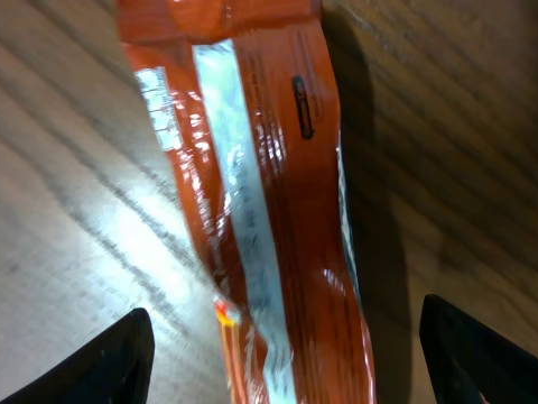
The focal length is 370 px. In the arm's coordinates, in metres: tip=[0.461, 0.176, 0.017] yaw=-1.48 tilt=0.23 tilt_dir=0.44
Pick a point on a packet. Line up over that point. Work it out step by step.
Packet: at (230, 61)
Spot straight below the gripper: (277, 334)
Offset right in the picture ≈ -0.011 m
Offset up in the picture ≈ 0.067 m
Picture right, in the arm's axes = (cos(yaw), sin(yaw)) = (cos(-1.48), sin(-1.48)) = (0.091, -0.996)
Picture up, in the arm's axes = (-sin(yaw), cos(yaw)) = (0.996, 0.091)
Move = offset right · picture right + offset up · picture up = -0.011 · (0.091, -0.996) + 0.067 · (0.996, 0.091) = (0.066, 0.017) m
New position = tip + move = (0.461, 0.176) + (0.066, 0.017) = (0.527, 0.193) m
Length of the move = √(0.066² + 0.017²) = 0.068 m
Lined up before moving (within 0.02 m)? 0.068 ≥ 0.02, so no
